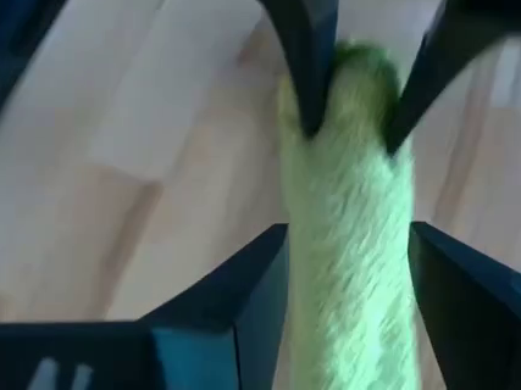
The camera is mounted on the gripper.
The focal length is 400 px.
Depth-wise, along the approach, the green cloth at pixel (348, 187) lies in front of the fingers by 1.8 in.
